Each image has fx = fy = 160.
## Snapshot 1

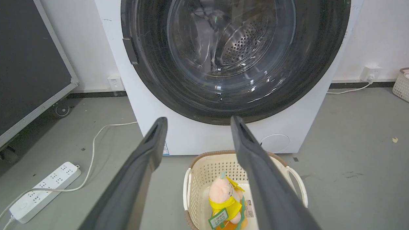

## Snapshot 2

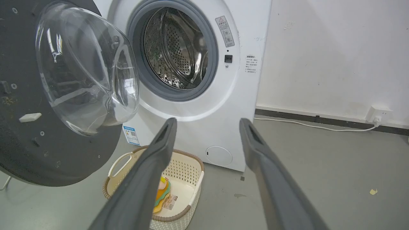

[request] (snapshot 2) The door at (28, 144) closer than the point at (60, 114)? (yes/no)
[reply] Yes
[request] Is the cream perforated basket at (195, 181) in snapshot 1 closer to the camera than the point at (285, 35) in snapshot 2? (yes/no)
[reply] Yes
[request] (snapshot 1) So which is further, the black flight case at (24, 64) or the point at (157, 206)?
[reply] black flight case at (24, 64)
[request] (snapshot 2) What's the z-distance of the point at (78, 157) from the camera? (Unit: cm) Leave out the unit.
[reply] 30
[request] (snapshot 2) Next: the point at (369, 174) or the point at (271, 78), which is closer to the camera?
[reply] point at (369, 174)
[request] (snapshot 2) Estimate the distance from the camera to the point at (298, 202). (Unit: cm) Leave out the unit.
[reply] 5
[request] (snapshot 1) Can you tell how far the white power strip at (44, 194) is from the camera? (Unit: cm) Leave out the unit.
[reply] 56
